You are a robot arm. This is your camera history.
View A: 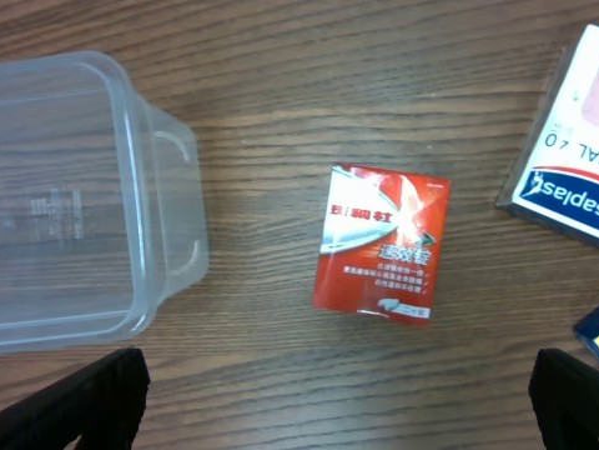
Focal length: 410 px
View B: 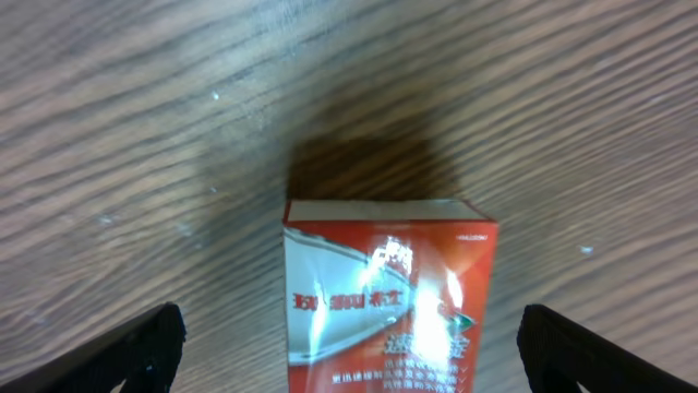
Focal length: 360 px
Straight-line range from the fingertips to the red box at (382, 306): 16 millimeters.
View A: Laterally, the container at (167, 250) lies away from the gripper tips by 89 millimeters left.
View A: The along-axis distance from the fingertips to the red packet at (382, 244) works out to 139 millimeters.
